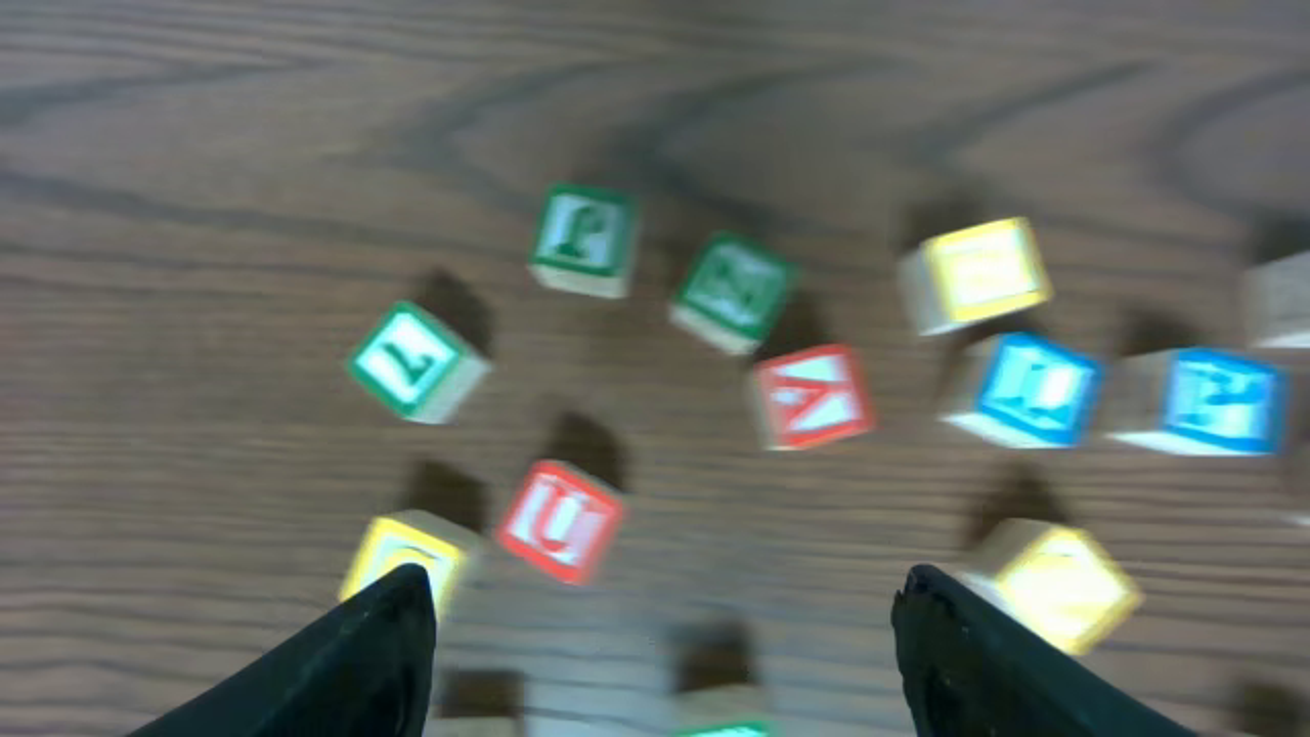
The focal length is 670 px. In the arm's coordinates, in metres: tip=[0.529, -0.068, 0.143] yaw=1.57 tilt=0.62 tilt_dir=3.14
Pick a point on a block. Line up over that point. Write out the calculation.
Block: pixel (729, 299)
Going straight down, the gripper lands at: (656, 528)
Offset right in the picture ≈ 0.024 m
Offset up in the picture ≈ 0.077 m
Picture right, in the arm's axes = (cos(yaw), sin(yaw)) = (cos(1.57), sin(1.57)) = (0.001, 1.000)
Picture up, in the arm's axes = (-sin(yaw), cos(yaw)) = (-1.000, 0.001)
Move = offset right * picture right + offset up * picture up = 0.024 * (0.001, 1.000) + 0.077 * (-1.000, 0.001) = (-0.077, 0.024) m
New position = tip + move = (0.529, -0.068) + (-0.077, 0.024) = (0.452, -0.044) m
Distance to move = sqrt((-0.077)^2 + 0.024^2) = 0.081 m
Lined up already (within 0.02 m)? 0.081 >= 0.02, so no
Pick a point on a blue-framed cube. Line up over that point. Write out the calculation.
Blue-framed cube: pixel (1198, 396)
Going straight down, the gripper lands at: (656, 528)
Offset right in the picture ≈ 0.177 m
Offset up in the picture ≈ 0.045 m
Picture right, in the arm's axes = (cos(yaw), sin(yaw)) = (cos(1.57), sin(1.57)) = (0.001, 1.000)
Picture up, in the arm's axes = (-sin(yaw), cos(yaw)) = (-1.000, 0.001)
Move = offset right * picture right + offset up * picture up = 0.177 * (0.001, 1.000) + 0.045 * (-1.000, 0.001) = (-0.045, 0.177) m
New position = tip + move = (0.529, -0.068) + (-0.045, 0.177) = (0.484, 0.109) m
Distance to move = sqrt((-0.045)^2 + 0.177^2) = 0.183 m
Lined up already (within 0.02 m)? 0.183 >= 0.02, so no
